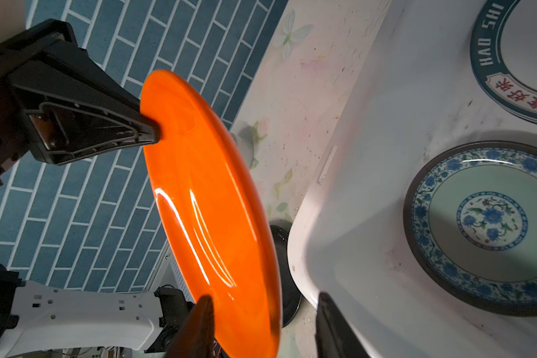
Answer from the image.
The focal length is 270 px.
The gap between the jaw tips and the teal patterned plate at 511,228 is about 0.290 meters.
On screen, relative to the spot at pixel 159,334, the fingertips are higher.
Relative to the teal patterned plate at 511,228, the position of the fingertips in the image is lower.
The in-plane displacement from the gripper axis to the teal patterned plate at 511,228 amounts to 0.242 meters to the right and 0.086 meters down.
